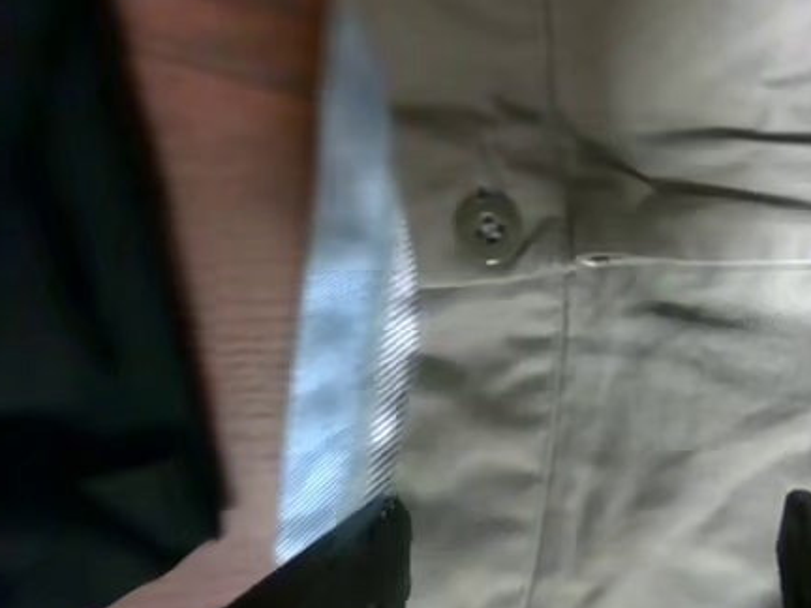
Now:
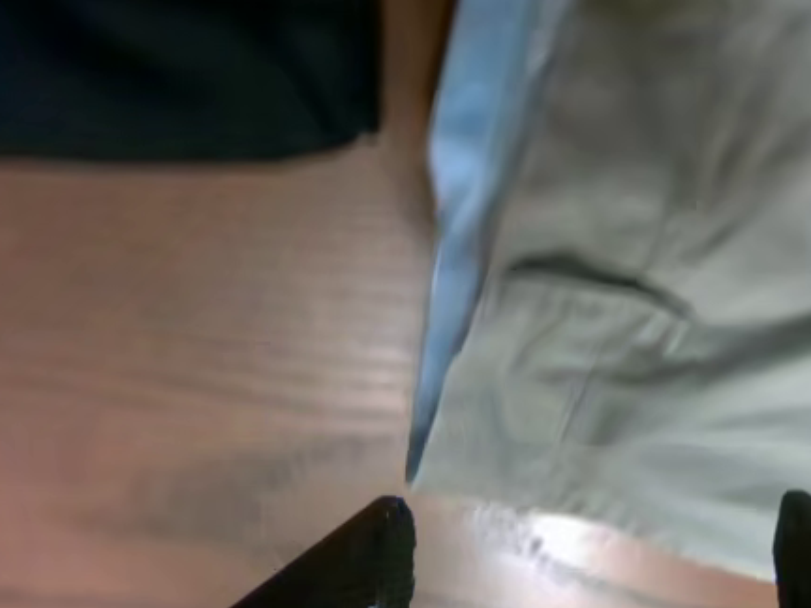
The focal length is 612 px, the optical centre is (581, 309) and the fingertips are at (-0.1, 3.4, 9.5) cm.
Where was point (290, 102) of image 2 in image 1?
[111, 558]
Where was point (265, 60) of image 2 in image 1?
[77, 529]
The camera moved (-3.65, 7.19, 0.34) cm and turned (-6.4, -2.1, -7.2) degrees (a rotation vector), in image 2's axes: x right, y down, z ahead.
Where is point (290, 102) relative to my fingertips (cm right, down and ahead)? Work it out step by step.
Same point in image 1: (111, 558)
Lens distortion: small
Without the rotation = (111, 558) rotated by (6.4, 2.1, 7.2) degrees = (138, 421)
Shift in y = 421 - 102 = 319 px
Pixels from centre = 421 - 309 = 112 px
Depth = (focal length * move down - pixels from centre * move ahead) / shift = (612 * 7.19 - 112 * 0.34) / 319 = (4400.28 - 38.08) / 319 = 4362.2 / 319 = 13.7 cm
Right of the camera = (x - centre x) * depth / focal length = (290 - 581) * 13.7 / 612 = -6.5 cm
Down from the camera = (y - centre y) * depth / focal length = (102 - 309) * 13.7 / 612 = -4.6 cm
From the fingertips = (right, down, depth) - fingertips = (-6.5, -4.6, 13.7) - (-0.1, 3.4, 9.5) = (-6.4, -8.0, 4.2) cm
Between the fingers? no
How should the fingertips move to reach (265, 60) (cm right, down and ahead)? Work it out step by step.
Same point in image 1: (77, 529)
Lens distortion: small
Without the rotation = (77, 529) rotated by (6.4, 2.1, 7.2) degrees = (108, 390)
Shift in y = 390 - 60 = 330 px
Pixels from centre = 390 - 309 = 81 px
Depth = (focal length * move down - pixels from centre * move ahead) / shift = (612 * 7.19 - 81 * 0.34) / 330 = (4400.28 - 27.54) / 330 = 4372.74 / 330 = 13.3 cm
Right of the camera = (x - centre x) * depth / focal length = (265 - 581) * 13.3 / 612 = -6.9 cm
Down from the camera = (y - centre y) * depth / focal length = (60 - 309) * 13.3 / 612 = -5.4 cm
From the fingertips = (right, down, depth) - fingertips = (-6.9, -5.4, 13.3) - (-0.1, 3.4, 9.5) = (-6.8, -8.8, 3.8) cm
Between the fingers? no
